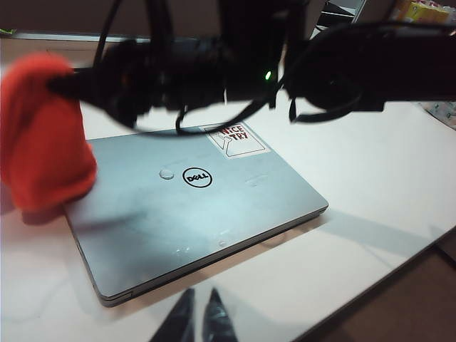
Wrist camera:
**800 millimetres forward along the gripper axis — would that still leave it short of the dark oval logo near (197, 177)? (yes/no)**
No

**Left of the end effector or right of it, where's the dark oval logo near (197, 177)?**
Left

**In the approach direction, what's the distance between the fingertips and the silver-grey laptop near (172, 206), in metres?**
0.256 metres

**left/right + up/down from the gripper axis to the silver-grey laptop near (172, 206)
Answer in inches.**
2.7 inches left and 5.7 inches down

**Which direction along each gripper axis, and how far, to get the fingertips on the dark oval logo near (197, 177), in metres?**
0.045 metres left, 0.141 metres down and 0.316 metres forward

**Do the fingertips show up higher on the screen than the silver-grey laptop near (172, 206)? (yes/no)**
No

